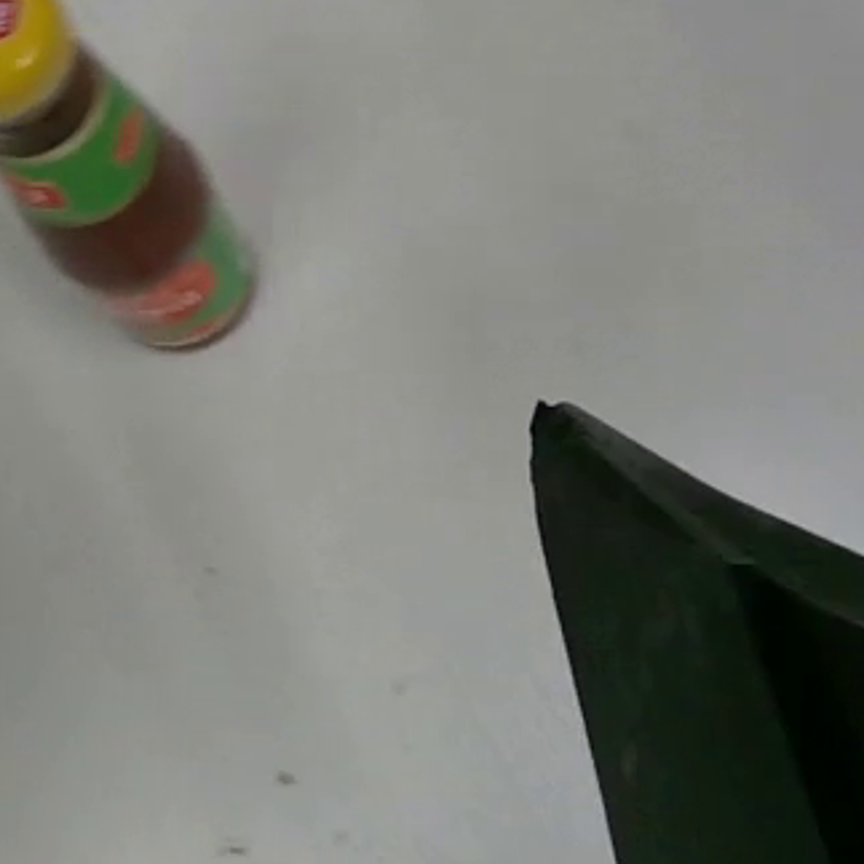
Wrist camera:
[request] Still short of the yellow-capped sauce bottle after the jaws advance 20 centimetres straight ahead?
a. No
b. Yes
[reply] a
